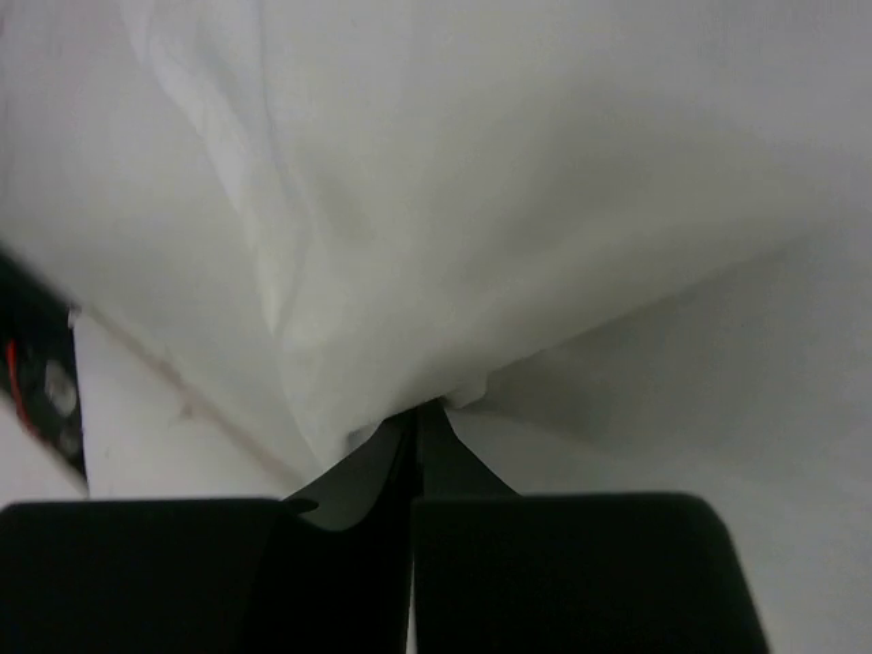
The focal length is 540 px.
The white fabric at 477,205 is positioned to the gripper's right.
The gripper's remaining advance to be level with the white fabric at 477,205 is 28 millimetres.
